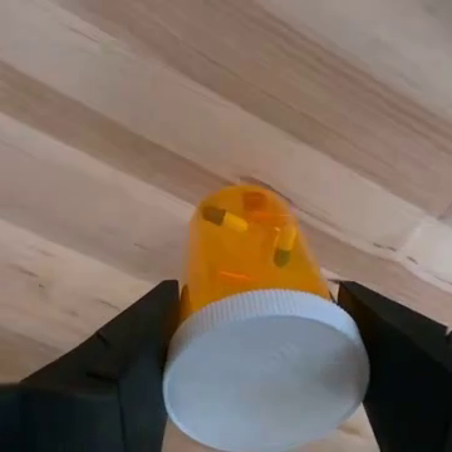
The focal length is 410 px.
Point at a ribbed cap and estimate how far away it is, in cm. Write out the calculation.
Position in the image: (268, 371)
Edge pixels: (166, 370), (368, 370)
Apparent span = 368 - 166 = 202 px
Actual span ≈ 4.2 cm
Distance from the camera = focal length × actual span / apparent span = 410 × 4.2 / 202 = 8.5 cm
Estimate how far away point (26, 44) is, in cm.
14.0
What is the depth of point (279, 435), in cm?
9.2
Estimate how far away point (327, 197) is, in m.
0.171
